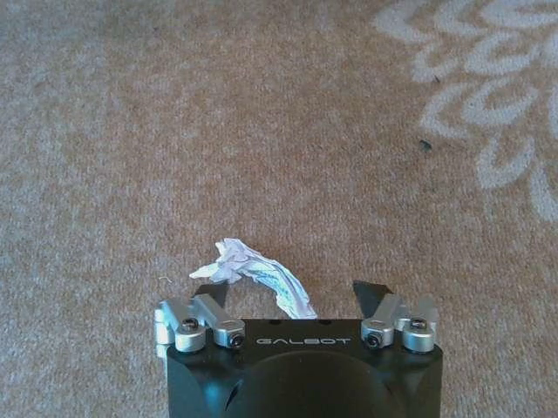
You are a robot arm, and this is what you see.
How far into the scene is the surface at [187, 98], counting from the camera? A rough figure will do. 28 cm
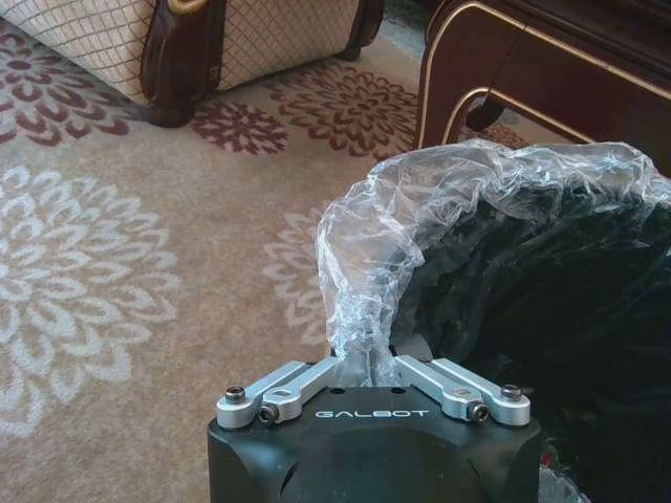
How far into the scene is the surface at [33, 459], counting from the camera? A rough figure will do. 40 cm
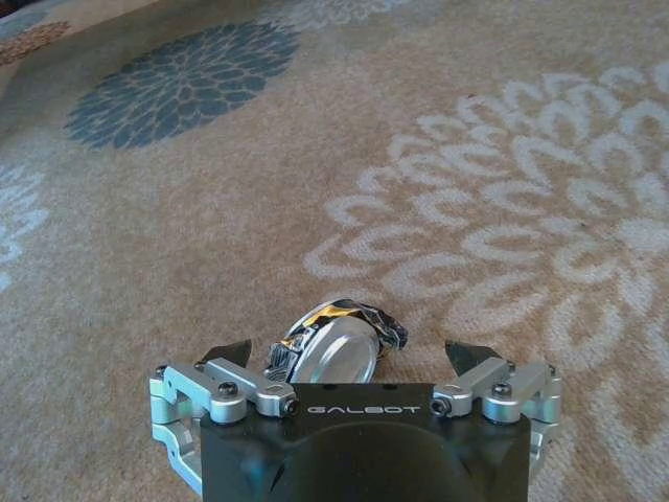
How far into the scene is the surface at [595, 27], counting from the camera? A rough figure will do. 42 cm
